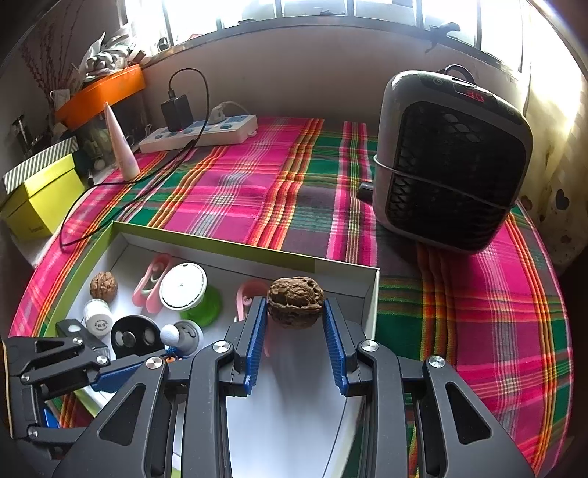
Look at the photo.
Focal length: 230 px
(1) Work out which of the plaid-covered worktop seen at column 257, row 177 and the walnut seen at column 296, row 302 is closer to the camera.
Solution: walnut
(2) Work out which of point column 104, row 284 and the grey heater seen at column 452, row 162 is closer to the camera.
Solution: grey heater seen at column 452, row 162
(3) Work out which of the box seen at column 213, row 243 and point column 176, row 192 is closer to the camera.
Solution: box seen at column 213, row 243
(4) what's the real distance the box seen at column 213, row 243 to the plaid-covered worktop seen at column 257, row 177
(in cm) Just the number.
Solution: 13.2
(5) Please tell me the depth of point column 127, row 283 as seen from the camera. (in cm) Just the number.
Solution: 16.7
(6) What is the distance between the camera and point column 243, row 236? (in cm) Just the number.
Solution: 19.3
